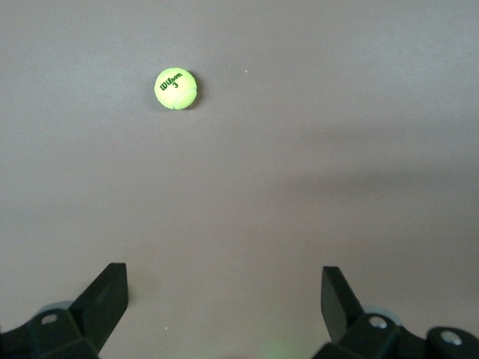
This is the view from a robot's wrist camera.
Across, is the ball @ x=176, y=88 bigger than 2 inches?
yes

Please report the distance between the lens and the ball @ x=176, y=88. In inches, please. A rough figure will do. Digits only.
21

